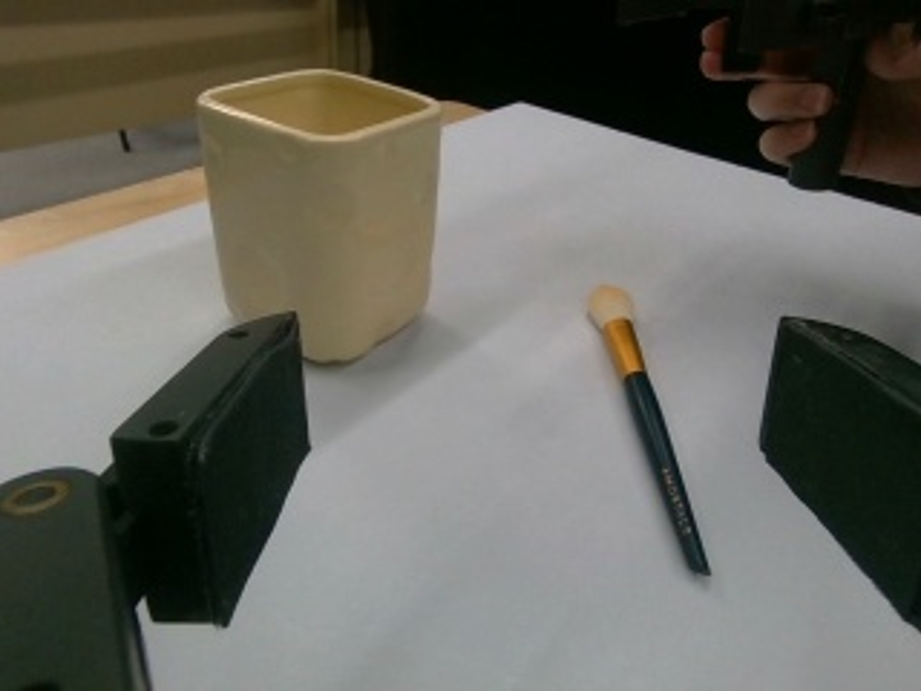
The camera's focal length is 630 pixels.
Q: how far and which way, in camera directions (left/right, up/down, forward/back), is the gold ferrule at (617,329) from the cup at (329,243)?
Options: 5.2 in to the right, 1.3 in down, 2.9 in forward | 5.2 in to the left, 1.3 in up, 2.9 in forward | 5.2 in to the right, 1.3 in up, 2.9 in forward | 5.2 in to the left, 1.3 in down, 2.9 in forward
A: 5.2 in to the right, 1.3 in down, 2.9 in forward
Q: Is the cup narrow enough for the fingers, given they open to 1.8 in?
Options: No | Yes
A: No
